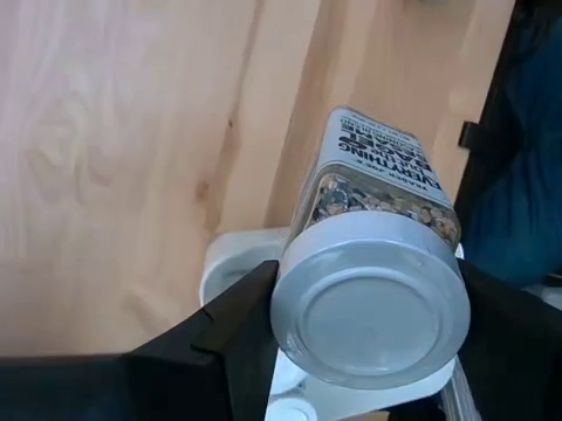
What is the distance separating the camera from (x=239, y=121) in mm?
299

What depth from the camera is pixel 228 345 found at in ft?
0.205

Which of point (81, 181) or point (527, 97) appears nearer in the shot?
point (81, 181)

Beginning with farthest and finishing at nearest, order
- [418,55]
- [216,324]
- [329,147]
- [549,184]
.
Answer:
[549,184]
[418,55]
[329,147]
[216,324]

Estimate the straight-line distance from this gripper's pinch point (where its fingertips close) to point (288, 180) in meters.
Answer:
0.215

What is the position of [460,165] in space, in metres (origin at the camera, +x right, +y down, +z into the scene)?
(0.177, -0.044, 0.356)

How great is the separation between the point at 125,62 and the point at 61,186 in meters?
0.097

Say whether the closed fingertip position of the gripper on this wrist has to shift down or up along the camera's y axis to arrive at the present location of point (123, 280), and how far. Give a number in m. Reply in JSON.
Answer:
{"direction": "down", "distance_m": 0.033}

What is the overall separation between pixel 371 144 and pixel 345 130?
0.037 feet

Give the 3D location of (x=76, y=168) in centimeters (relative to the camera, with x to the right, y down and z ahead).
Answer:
(-14.1, -2.9, 27.9)

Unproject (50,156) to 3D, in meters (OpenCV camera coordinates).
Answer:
(-0.155, -0.037, 0.274)

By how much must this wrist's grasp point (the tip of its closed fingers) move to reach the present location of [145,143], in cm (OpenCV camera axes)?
(-11.9, -6.9, 17.9)

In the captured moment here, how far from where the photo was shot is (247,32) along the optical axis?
0.943 ft

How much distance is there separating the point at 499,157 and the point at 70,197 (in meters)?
0.680

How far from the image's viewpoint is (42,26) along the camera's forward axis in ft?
0.847

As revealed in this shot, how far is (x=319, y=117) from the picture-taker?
0.313 metres

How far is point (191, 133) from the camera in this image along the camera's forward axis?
292mm

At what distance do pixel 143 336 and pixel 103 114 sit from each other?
17.2 cm

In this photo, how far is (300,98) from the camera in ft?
1.005

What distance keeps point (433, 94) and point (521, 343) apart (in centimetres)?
31.8

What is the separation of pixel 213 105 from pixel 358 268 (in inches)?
9.48

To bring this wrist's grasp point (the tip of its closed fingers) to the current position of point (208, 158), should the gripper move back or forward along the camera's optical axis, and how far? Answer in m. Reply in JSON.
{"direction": "forward", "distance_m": 0.191}

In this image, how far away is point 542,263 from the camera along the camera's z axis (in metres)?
0.640

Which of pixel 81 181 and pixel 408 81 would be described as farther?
pixel 408 81

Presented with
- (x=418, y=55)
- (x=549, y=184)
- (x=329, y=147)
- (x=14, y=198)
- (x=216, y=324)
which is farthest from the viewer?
(x=549, y=184)

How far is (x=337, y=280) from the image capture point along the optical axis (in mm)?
80

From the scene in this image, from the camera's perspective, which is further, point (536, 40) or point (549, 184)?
point (549, 184)
